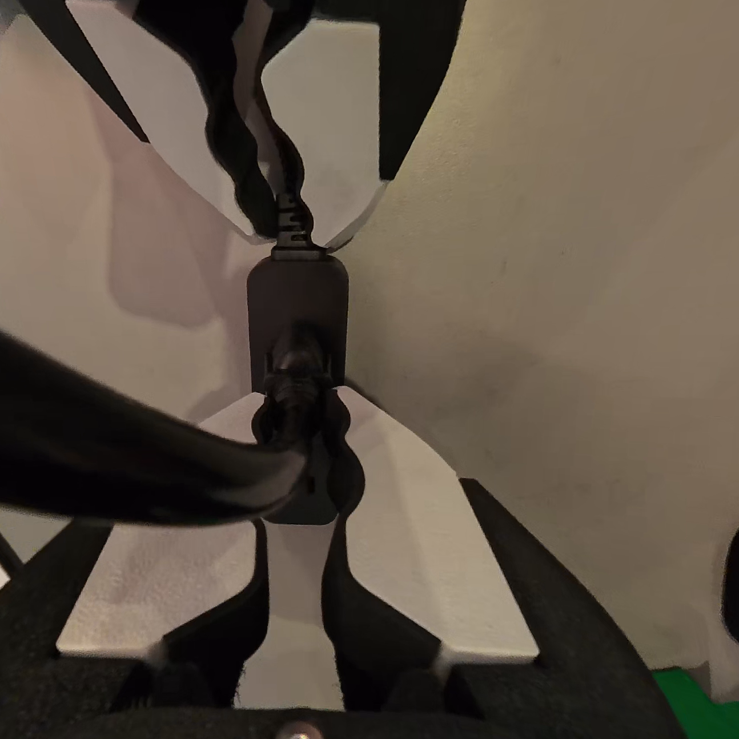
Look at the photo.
From the viewpoint of this photo, pixel (x=300, y=559) is 24.0 centimetres away.
The distance between the lens and pixel (x=65, y=594) is 5.9 centimetres.
The distance between the camera and pixel (x=366, y=430) comes out to 10.9 centimetres.
The distance between the camera and pixel (x=95, y=173) comes out to 17.7 centimetres.
Of pixel (x=725, y=641) and pixel (x=569, y=87), the one nearer the lens is pixel (x=569, y=87).
